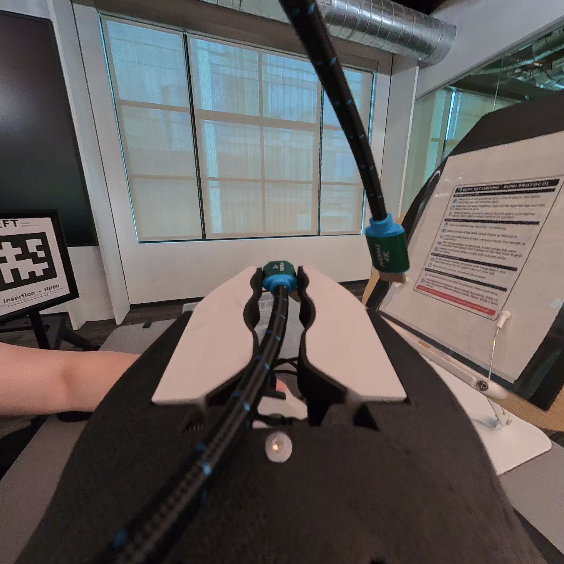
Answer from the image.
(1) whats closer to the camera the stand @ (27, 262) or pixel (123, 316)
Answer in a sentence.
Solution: Comparing the stand @ (27, 262) with pixel (123, 316), the nearer to the camera is the stand @ (27, 262).
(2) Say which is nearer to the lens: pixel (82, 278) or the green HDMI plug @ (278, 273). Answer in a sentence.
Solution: Out of pixel (82, 278) and the green HDMI plug @ (278, 273), closest to the camera is the green HDMI plug @ (278, 273).
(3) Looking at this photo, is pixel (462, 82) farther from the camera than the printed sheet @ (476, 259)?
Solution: yep
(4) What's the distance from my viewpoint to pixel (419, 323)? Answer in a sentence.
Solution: Pixel (419, 323) appears at a camera distance of 0.38 meters.
